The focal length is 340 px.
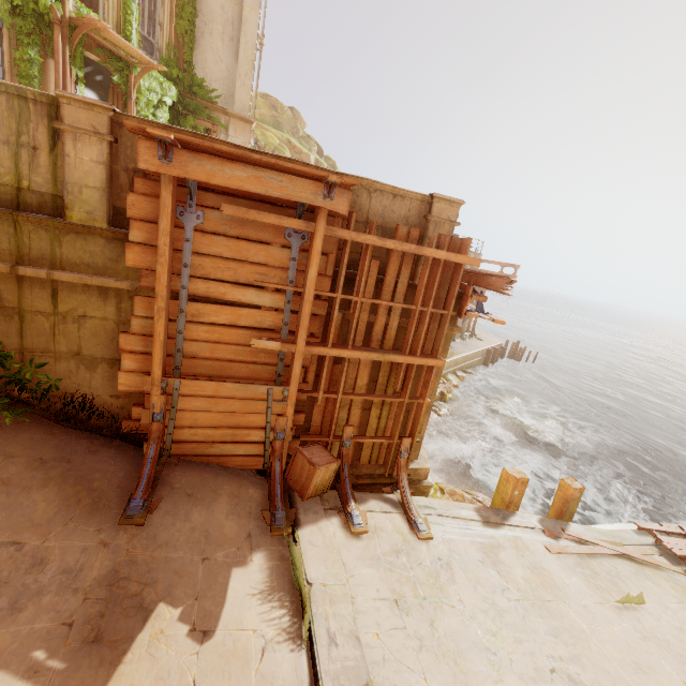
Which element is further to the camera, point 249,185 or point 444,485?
point 444,485

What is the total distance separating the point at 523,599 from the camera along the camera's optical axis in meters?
5.34

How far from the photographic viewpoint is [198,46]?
13609 millimetres

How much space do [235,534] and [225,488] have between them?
2.56ft

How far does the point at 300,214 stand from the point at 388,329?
2.45 m

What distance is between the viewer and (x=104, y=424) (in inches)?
202

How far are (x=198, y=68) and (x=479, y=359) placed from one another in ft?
80.0

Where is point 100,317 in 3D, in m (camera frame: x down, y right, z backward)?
(-0.37, -3.52, -4.98)

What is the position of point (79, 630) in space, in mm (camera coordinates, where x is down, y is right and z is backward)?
(2607, -2384, -3107)

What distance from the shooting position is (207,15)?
13445 millimetres

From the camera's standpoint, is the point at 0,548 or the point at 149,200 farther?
the point at 149,200

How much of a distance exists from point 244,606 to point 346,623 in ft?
3.87

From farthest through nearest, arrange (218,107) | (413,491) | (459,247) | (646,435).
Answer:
(646,435) > (218,107) > (413,491) > (459,247)

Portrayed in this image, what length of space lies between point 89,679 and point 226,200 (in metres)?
5.18

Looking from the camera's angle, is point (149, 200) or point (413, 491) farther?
point (413, 491)

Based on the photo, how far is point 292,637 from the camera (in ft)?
11.9

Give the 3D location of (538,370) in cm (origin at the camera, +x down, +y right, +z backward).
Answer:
(270, 1935, -3394)

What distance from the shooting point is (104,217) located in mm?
4613

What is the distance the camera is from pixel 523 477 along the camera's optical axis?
7480 mm

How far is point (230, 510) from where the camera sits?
16.2 feet

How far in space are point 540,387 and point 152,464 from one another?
3017cm

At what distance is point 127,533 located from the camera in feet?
13.3

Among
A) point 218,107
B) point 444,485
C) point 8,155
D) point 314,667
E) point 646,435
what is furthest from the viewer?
point 646,435
